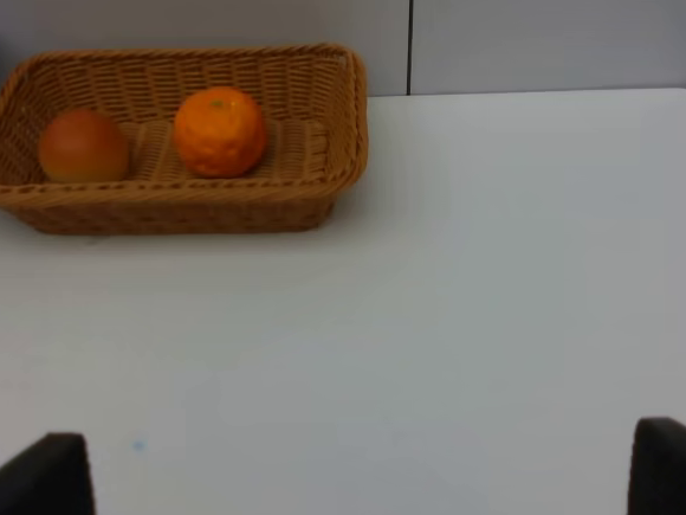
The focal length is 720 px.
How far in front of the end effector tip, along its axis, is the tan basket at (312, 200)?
38.1 cm
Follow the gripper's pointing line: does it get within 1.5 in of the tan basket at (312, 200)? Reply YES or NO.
NO
